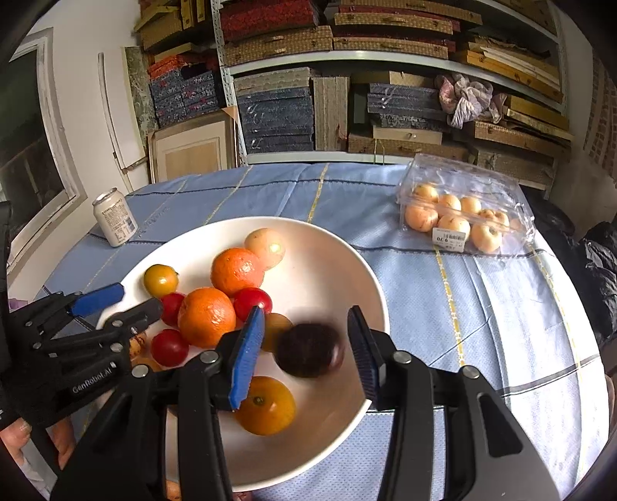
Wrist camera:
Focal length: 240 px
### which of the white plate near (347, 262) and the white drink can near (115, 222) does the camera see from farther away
The white drink can

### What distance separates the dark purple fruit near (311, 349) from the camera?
~0.135 m

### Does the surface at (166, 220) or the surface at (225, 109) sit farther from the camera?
The surface at (225, 109)

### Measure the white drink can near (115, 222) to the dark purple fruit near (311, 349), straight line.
~0.367 m

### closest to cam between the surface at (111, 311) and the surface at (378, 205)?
The surface at (111, 311)

